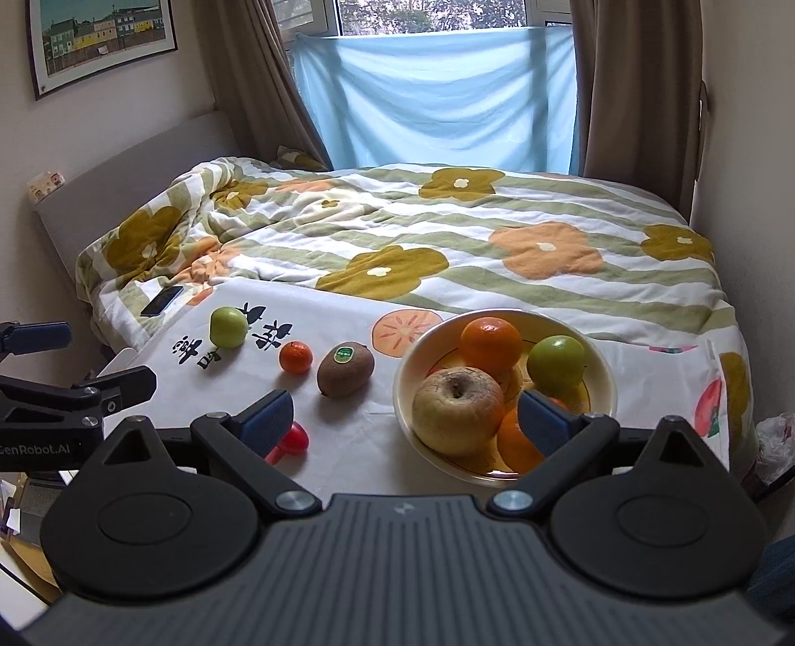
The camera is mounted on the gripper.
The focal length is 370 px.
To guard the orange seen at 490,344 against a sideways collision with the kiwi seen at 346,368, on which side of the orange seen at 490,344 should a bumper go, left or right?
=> left
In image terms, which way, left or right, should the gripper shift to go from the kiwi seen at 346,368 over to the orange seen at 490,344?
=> right
